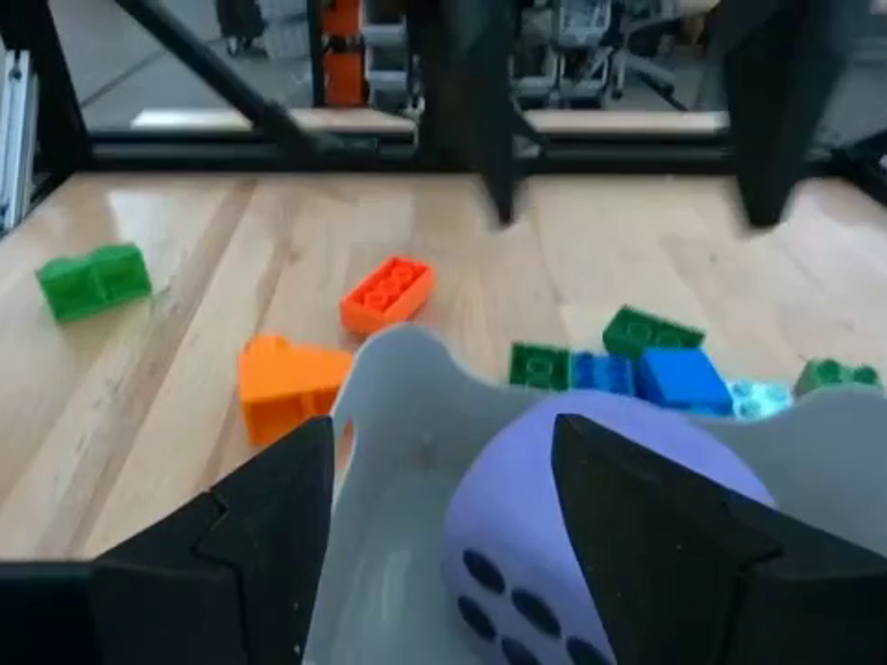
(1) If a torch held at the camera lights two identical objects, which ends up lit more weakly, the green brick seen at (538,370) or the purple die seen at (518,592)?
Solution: the green brick
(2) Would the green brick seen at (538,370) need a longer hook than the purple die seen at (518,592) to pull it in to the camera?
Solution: yes
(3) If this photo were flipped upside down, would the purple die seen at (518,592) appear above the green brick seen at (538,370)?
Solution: yes
